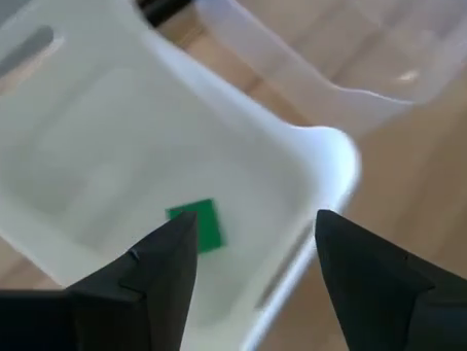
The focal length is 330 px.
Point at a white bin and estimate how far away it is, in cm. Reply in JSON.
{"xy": [108, 166], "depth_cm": 23.8}
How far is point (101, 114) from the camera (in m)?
0.25
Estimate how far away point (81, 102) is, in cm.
25.0
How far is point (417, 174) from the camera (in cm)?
26.0
